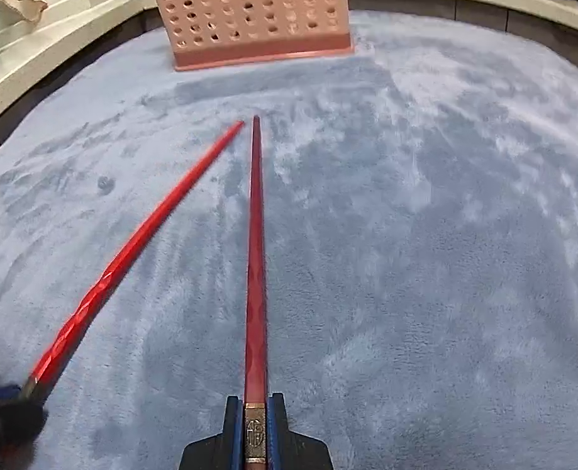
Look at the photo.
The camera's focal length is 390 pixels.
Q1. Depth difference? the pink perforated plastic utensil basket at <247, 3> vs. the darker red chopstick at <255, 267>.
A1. 160 millimeters

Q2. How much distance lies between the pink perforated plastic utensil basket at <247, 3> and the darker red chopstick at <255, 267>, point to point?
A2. 288 millimeters

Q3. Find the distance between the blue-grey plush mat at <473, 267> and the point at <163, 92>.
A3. 302 millimeters

